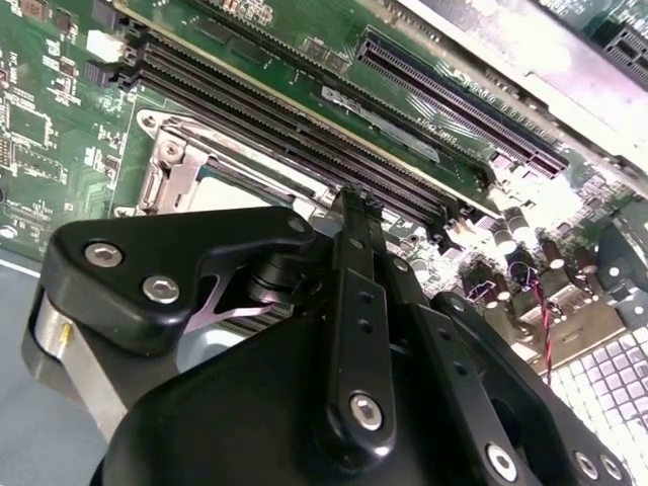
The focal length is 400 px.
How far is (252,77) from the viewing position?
0.11m

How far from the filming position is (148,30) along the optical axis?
0.13 m

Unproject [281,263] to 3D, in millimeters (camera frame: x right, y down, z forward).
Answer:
(-11, 6, 109)

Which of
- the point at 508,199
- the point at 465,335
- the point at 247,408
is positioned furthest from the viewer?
the point at 508,199

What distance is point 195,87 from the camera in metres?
0.15

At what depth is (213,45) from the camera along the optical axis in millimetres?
114

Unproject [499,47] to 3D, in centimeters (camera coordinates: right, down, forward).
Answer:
(3.1, -3.4, 6.9)

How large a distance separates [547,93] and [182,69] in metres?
0.12

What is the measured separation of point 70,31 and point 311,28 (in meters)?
0.09

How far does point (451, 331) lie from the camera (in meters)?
0.09

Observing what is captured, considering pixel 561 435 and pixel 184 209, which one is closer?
pixel 561 435

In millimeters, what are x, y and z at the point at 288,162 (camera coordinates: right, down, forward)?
(-14, -33, 167)

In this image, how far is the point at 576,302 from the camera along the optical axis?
18.7cm

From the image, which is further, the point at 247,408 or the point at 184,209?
the point at 184,209

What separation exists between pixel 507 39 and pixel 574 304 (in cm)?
16.2

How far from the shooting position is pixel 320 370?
7.1cm

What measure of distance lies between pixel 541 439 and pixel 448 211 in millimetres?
103

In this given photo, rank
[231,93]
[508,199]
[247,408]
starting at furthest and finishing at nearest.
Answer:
[508,199]
[231,93]
[247,408]

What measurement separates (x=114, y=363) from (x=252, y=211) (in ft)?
0.18

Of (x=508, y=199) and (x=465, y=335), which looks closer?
(x=465, y=335)

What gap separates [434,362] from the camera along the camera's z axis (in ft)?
0.27

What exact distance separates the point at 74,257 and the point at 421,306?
75 millimetres

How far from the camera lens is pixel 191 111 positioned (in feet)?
0.50
